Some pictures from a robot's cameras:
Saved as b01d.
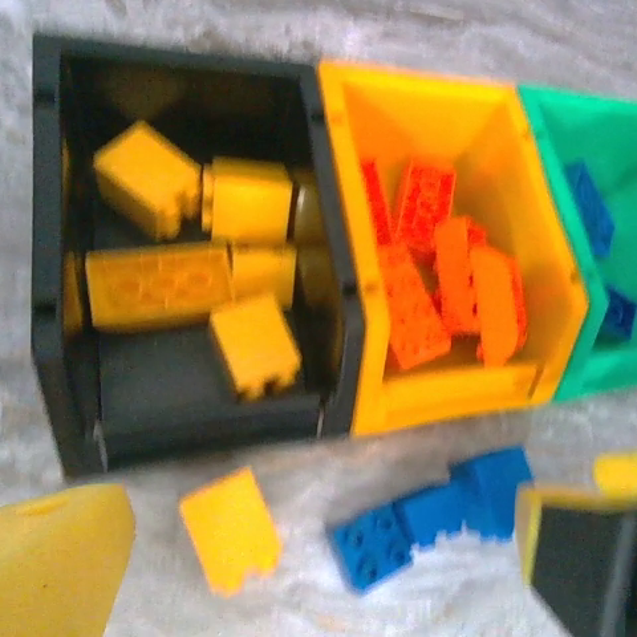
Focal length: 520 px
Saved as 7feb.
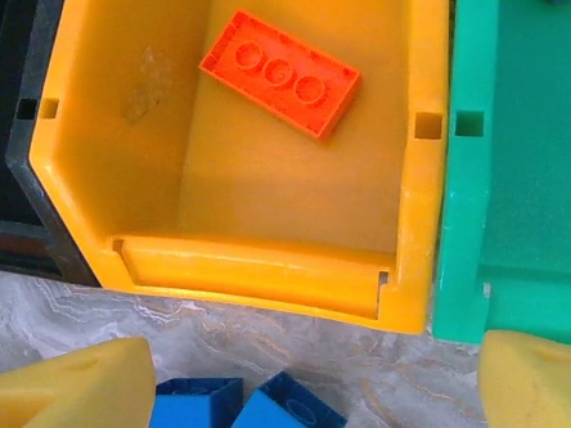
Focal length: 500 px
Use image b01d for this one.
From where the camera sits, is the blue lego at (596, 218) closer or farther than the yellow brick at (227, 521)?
Farther.

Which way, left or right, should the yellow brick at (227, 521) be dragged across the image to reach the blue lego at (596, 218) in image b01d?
Right.

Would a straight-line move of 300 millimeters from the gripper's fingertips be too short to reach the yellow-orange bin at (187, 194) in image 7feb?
Nope.

